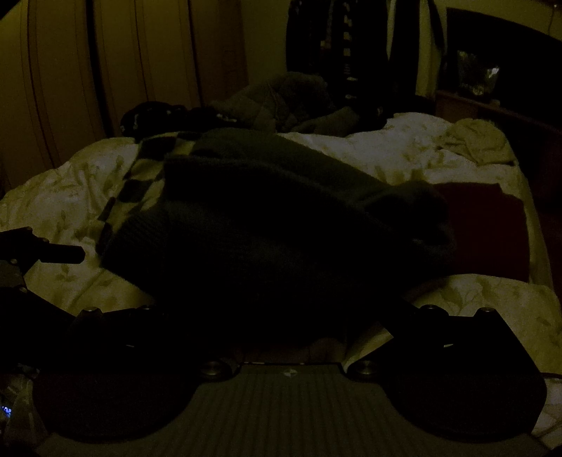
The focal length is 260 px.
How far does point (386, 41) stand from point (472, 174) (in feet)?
5.37

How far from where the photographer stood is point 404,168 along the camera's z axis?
19.38 inches

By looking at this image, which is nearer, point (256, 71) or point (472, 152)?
point (472, 152)

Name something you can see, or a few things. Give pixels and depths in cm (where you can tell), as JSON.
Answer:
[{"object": "pale crumpled cloth", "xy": [478, 144], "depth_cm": 62.1}, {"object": "sweater", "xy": [274, 218]}, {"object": "checkered garment", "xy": [141, 176]}, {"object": "dark red cloth", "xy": [492, 225], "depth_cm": 32.8}]

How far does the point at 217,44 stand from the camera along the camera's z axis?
1.63 metres

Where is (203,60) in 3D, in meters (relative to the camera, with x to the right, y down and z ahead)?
(-0.617, -1.250, 1.594)

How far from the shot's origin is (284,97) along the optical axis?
0.75m

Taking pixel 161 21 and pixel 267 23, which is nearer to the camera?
pixel 161 21

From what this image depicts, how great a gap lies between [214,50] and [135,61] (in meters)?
0.68

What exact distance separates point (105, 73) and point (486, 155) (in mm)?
1837

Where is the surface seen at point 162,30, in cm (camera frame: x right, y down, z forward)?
(-82.9, -132.2, 122.9)

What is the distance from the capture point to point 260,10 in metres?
2.08

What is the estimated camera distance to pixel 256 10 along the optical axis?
6.881 feet

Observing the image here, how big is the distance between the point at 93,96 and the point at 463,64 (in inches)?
92.49

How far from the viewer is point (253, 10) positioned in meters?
2.11

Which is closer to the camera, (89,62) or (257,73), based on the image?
(89,62)

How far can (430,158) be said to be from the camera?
605mm

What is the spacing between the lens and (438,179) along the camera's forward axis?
48.2cm
